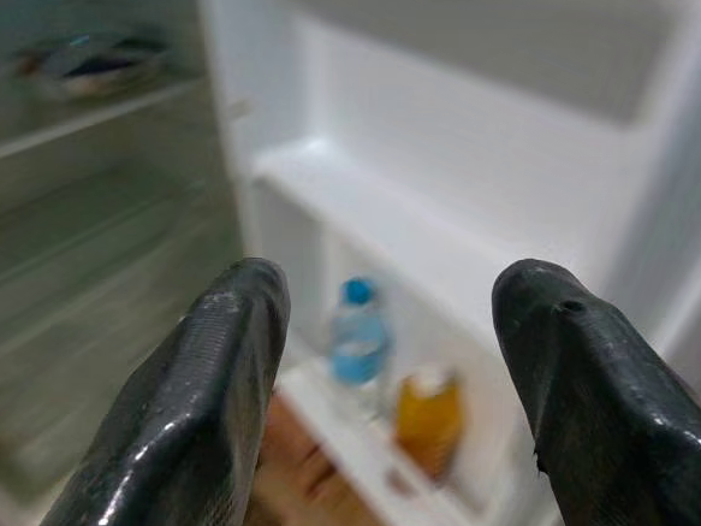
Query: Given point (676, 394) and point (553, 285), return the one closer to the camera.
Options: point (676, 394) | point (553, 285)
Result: point (676, 394)
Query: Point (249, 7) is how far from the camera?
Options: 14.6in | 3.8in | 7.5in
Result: 14.6in
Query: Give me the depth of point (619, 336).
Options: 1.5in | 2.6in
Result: 2.6in
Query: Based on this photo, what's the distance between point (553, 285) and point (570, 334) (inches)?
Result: 0.5in
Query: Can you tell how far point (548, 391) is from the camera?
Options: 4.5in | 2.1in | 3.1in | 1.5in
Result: 3.1in
